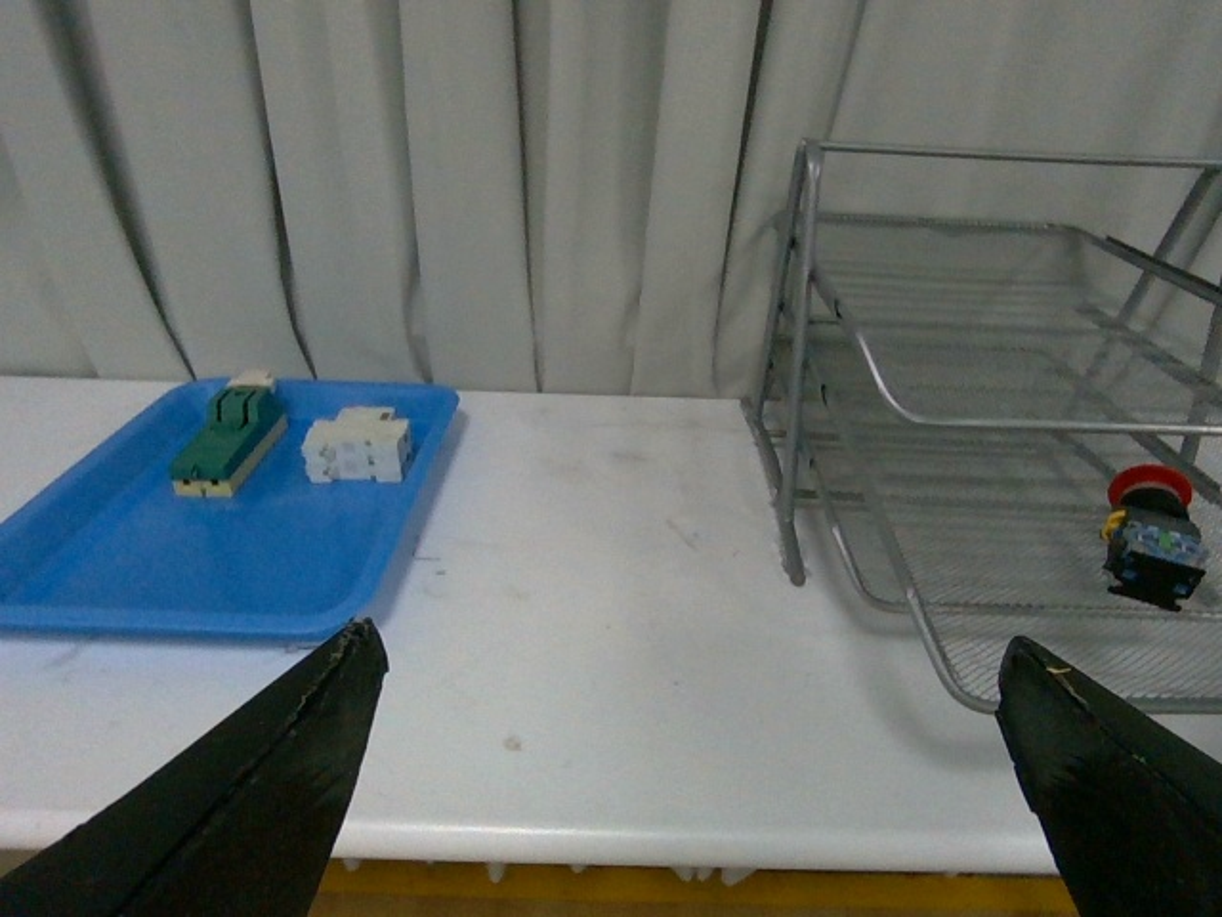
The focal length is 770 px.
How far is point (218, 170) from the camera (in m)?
0.640
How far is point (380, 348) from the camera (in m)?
0.722
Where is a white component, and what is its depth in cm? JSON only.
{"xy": [363, 444], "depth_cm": 61.5}
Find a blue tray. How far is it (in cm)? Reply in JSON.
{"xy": [104, 554], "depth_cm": 53.6}
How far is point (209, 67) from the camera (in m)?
0.597
